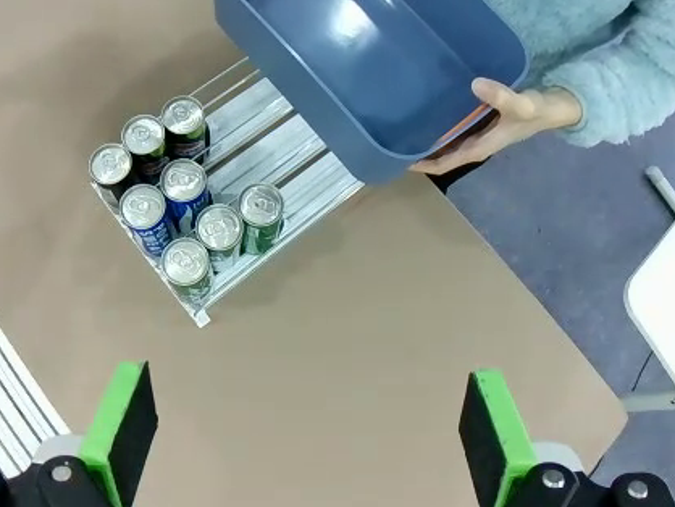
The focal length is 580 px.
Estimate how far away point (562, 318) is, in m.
1.71
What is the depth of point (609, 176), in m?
1.88
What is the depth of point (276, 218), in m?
0.64
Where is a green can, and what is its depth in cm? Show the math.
Location: (183, 260)
Edges: (170, 282), (209, 259)
Apparent size = √((209 - 170)² + (282 - 259)²) = 45 px
Real size ≈ 4.8 cm
Depth = focal length · real size / apparent size = 580 · 4.8 / 45 = 61.9 cm
